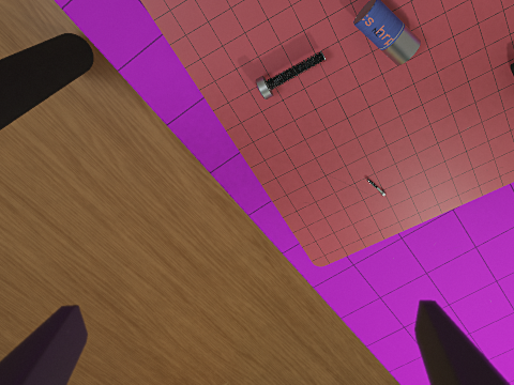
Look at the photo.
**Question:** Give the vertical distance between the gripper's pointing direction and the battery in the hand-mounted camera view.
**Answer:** Looks like 2.7 cm up.

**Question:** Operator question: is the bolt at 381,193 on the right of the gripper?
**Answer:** yes

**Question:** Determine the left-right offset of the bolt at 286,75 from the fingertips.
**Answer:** 1.0 cm to the right to line up with the bolt at 286,75.

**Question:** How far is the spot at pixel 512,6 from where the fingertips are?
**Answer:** About 36.0 cm from the spot at pixel 512,6.

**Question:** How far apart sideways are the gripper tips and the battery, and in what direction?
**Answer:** My estimate is 8.7 cm to the right.

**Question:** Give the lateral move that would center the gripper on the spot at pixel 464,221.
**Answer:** Looks like 19.5 cm to the right.

